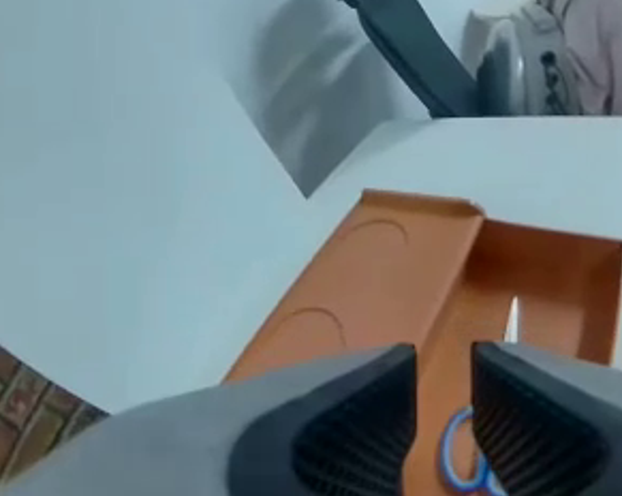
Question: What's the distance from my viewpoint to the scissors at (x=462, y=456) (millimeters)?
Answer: 203 millimeters

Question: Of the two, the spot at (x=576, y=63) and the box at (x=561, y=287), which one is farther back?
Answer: the spot at (x=576, y=63)

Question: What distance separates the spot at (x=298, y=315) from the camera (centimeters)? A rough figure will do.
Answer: 29 centimeters

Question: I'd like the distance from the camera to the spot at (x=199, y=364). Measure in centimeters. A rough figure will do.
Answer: 46 centimeters

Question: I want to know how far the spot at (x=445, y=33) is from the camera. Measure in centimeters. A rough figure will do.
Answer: 103 centimeters

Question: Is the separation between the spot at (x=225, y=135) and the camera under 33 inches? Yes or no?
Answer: yes

